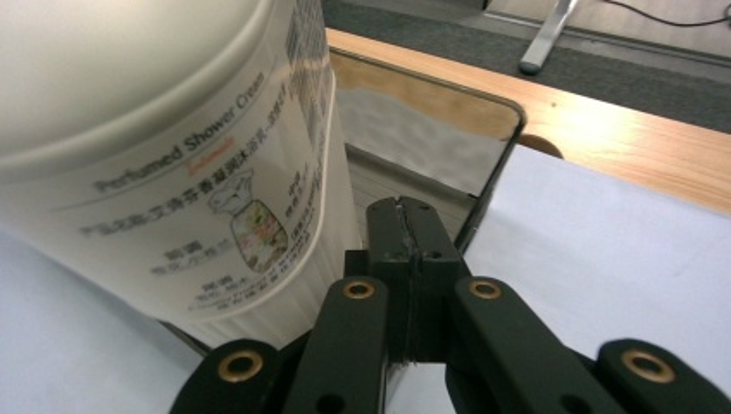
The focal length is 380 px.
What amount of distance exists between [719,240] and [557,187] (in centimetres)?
8.6

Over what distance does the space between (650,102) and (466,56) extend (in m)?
0.583

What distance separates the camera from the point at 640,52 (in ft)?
4.097

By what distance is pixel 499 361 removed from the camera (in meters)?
0.055

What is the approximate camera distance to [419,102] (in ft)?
0.652

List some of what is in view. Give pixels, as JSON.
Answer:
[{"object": "cream bottle", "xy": [171, 173]}]

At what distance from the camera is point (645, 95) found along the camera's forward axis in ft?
3.744

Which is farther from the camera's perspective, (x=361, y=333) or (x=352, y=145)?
(x=352, y=145)

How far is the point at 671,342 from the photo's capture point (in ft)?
0.583

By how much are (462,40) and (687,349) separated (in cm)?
138.0

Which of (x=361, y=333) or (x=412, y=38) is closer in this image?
(x=361, y=333)

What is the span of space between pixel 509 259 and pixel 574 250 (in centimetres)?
3.7

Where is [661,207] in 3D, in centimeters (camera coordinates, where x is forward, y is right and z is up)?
(21.8, 17.4, -0.1)

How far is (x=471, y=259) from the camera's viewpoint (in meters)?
0.209

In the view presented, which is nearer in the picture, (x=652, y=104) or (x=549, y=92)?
(x=549, y=92)

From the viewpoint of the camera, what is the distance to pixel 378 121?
229 millimetres

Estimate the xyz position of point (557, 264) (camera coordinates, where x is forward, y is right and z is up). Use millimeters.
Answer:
(203, 105, -32)

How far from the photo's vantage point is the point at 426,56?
0.344 metres
